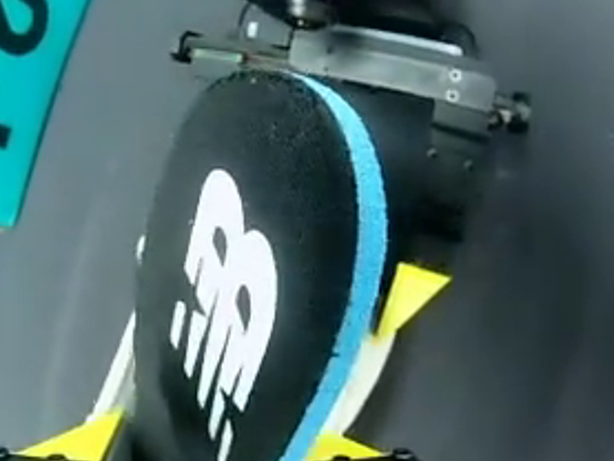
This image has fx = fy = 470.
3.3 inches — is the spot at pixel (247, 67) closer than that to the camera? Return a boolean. false
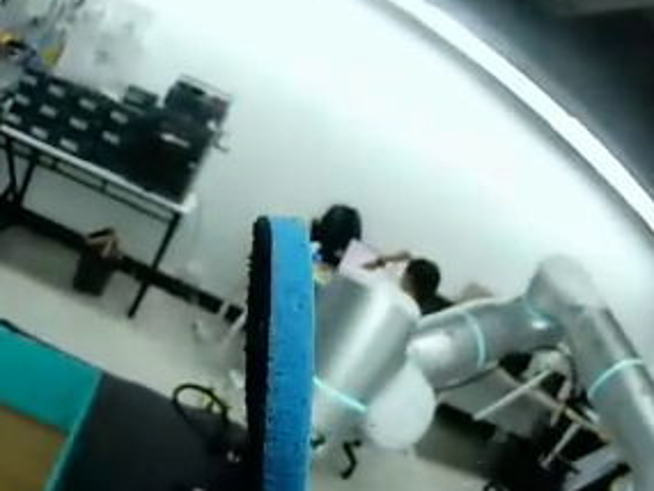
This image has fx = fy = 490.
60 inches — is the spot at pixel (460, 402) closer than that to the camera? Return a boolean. false
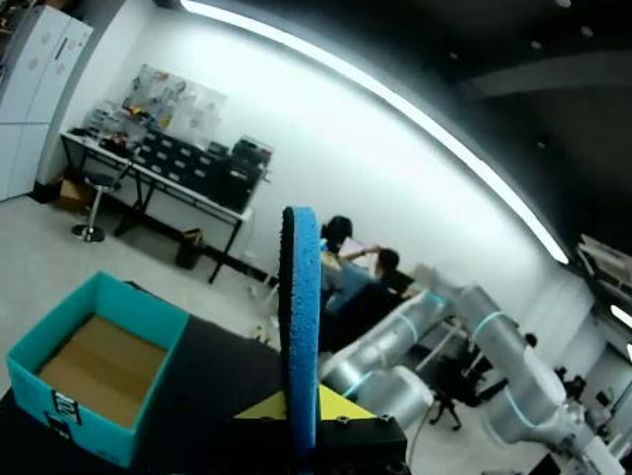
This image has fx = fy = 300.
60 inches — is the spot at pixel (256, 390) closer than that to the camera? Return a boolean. true
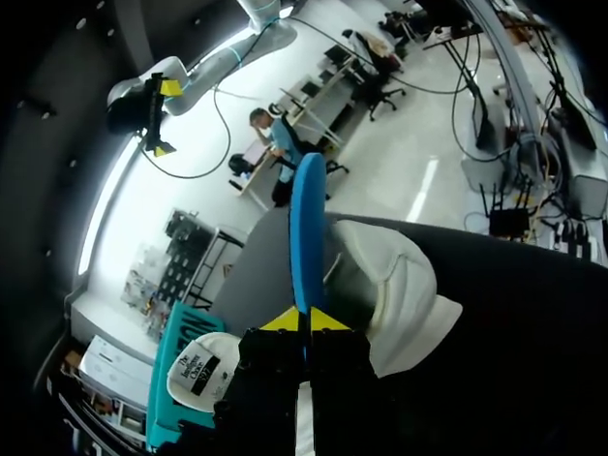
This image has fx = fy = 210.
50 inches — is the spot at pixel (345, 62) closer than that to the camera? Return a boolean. false
